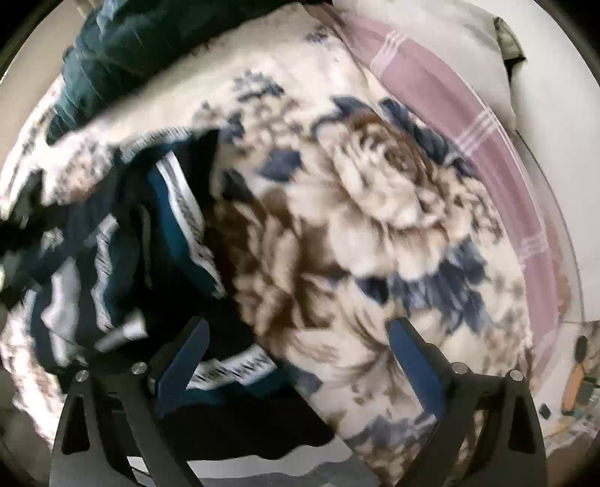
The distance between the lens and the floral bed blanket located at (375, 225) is 213 millimeters.
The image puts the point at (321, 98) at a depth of 241 millimeters.
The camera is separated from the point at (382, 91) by 233 millimeters.
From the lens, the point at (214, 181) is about 232 millimeters away.
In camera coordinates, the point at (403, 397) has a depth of 185 millimeters.
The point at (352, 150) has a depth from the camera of 228 millimeters.
